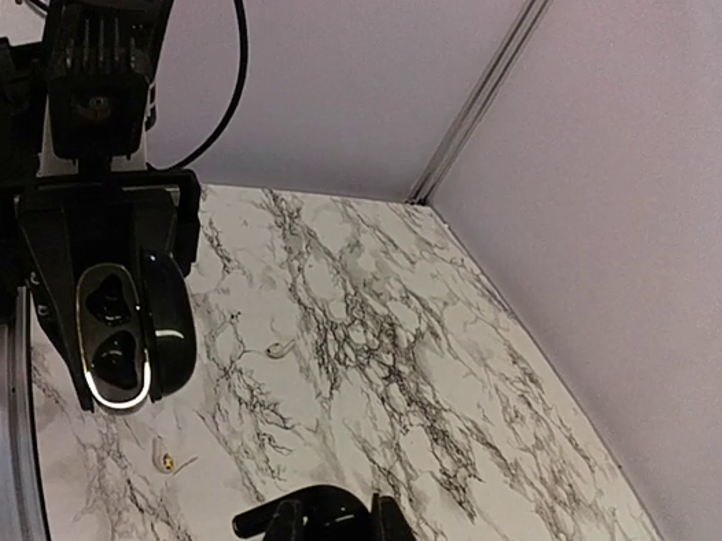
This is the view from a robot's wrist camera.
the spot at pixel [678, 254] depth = 58.2 centimetres
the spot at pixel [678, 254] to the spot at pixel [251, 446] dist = 61.7 centimetres
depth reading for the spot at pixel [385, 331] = 59.8 centimetres
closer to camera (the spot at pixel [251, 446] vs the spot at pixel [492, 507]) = The spot at pixel [251, 446]
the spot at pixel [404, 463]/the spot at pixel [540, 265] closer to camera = The spot at pixel [404, 463]
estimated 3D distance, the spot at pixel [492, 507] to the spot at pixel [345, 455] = 18.0 centimetres
